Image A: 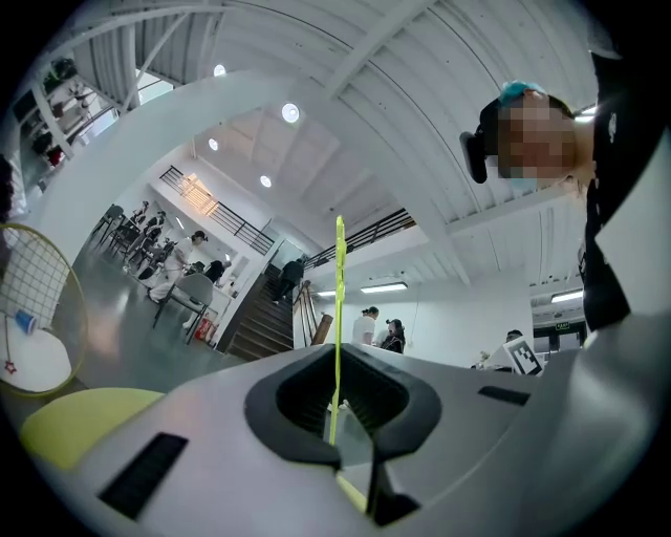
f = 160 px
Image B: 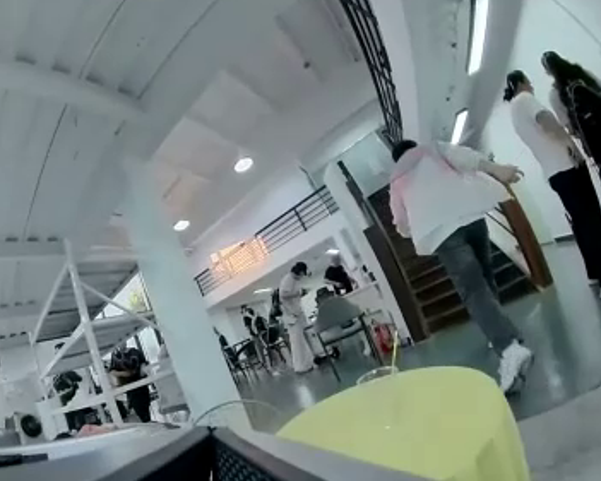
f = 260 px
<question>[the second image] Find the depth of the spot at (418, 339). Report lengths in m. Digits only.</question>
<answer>2.57</answer>
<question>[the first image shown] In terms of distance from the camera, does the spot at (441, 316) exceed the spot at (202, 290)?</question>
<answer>Yes.</answer>
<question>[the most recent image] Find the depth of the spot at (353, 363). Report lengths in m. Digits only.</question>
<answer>2.81</answer>
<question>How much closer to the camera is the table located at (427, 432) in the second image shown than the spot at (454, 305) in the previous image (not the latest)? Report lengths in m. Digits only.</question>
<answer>1.86</answer>
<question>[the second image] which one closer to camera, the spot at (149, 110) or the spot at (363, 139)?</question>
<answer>spot at (149, 110)</answer>
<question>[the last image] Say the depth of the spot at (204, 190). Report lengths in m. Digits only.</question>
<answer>8.16</answer>
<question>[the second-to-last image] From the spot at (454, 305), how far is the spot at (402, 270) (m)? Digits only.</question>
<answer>1.14</answer>
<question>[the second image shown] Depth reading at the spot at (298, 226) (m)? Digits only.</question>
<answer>7.37</answer>
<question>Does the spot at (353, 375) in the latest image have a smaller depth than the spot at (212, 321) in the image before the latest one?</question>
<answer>No.</answer>
